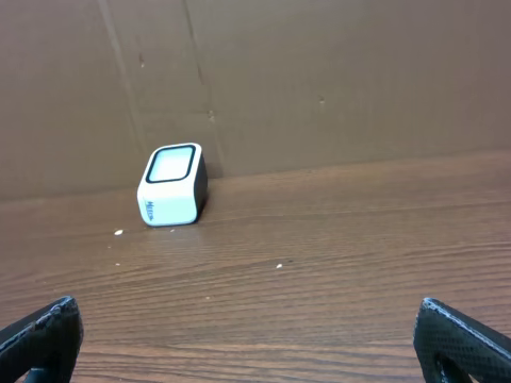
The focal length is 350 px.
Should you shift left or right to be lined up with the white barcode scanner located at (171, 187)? left
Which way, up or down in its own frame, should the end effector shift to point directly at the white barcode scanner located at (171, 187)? down
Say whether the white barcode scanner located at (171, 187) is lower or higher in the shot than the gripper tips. higher
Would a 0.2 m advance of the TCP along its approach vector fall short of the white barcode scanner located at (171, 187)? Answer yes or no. yes
